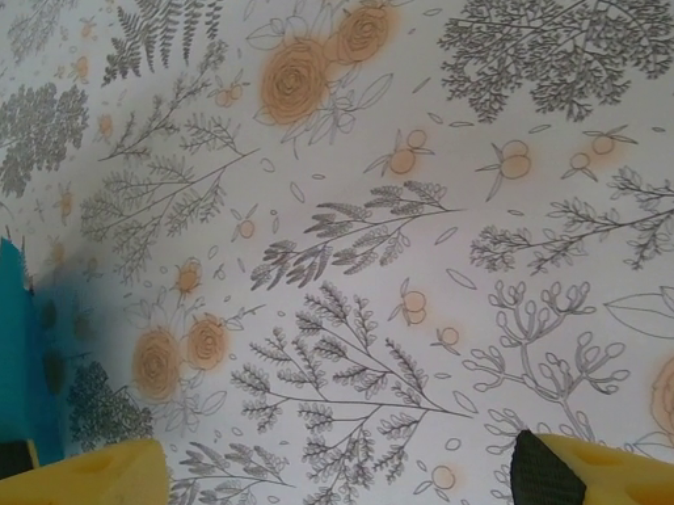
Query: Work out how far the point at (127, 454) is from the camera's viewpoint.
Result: 80 millimeters
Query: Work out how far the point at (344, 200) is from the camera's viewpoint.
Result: 235 millimeters
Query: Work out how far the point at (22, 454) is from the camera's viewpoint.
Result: 250 millimeters
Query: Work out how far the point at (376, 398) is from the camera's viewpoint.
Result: 216 millimeters
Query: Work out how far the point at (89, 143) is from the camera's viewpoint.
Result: 347 millimeters
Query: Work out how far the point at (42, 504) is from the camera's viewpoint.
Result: 67 millimeters
